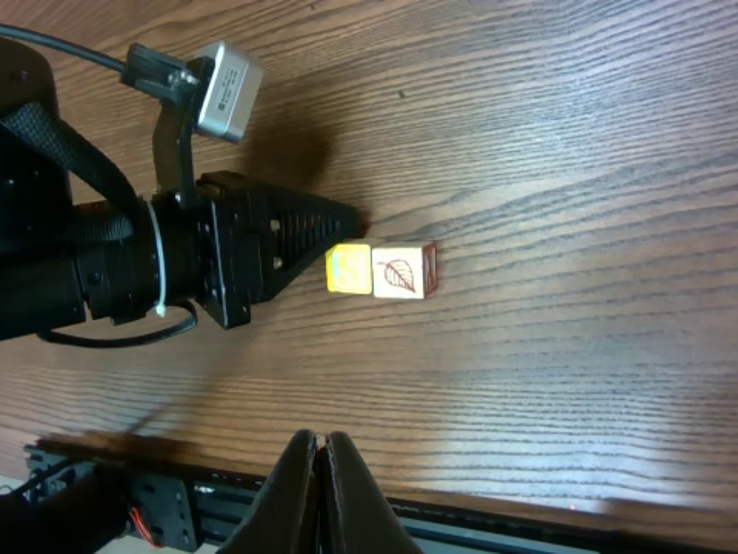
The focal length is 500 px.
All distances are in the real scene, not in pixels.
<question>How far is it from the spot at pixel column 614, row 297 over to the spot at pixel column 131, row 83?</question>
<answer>27.1 centimeters</answer>
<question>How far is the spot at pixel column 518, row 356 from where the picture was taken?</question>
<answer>30.4 centimeters</answer>
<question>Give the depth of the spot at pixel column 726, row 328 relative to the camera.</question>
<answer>26.2 centimeters</answer>
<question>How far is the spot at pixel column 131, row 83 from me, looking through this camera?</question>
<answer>23.2 centimeters</answer>
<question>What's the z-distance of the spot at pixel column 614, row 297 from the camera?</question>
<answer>27.9 centimeters</answer>
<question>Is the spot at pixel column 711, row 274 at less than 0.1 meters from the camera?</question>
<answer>No</answer>
